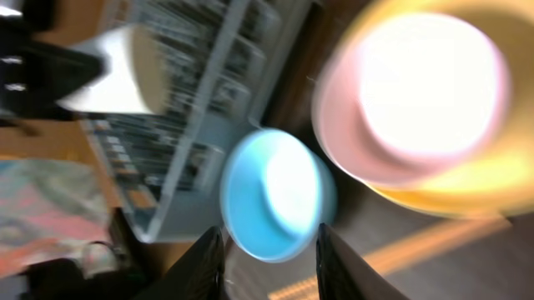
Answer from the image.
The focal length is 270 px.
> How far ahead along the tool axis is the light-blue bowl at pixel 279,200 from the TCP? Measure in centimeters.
17.6
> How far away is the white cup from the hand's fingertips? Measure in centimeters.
18.4
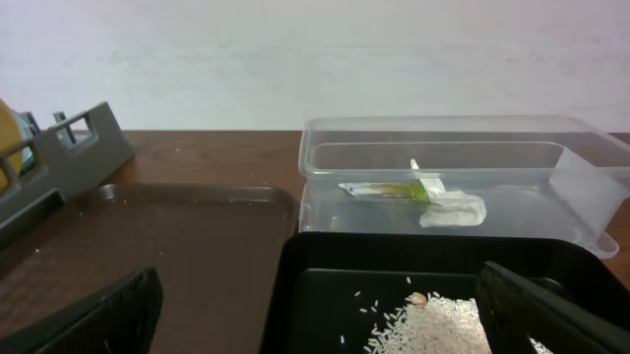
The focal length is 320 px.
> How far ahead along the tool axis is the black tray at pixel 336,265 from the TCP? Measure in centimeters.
17.9
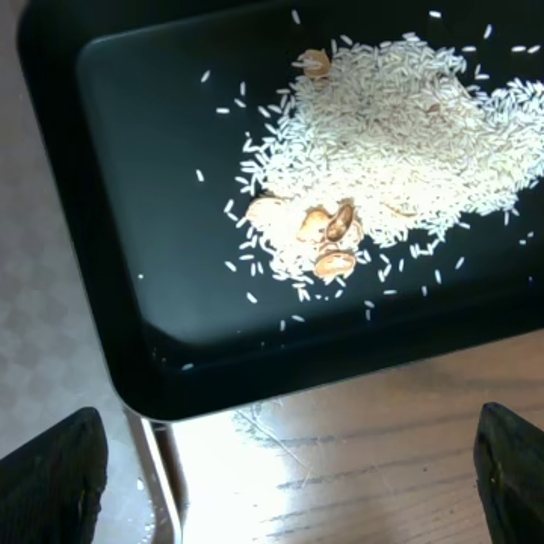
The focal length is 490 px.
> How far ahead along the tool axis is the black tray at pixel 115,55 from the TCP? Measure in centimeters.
17.9
